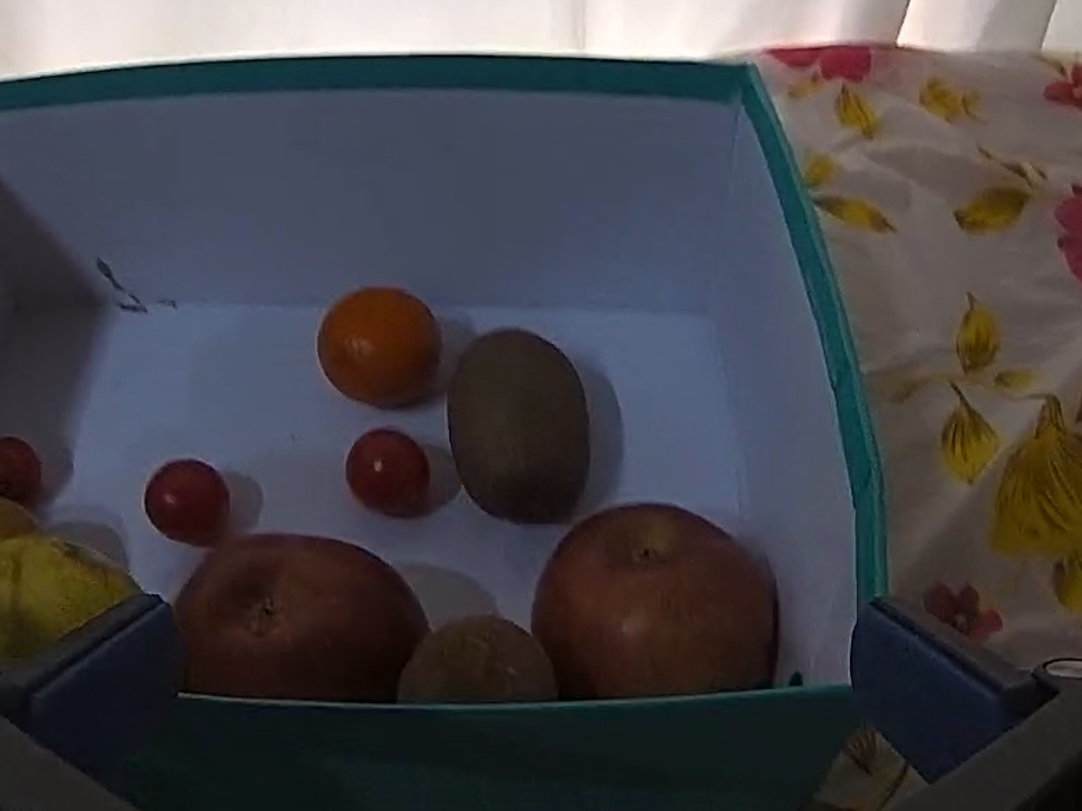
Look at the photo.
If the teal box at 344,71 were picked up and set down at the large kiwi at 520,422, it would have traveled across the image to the right.
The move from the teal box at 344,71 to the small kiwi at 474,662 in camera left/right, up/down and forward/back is 0.05 m to the right, 0.16 m down and 0.10 m back.
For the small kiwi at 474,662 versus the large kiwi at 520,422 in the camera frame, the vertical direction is down.
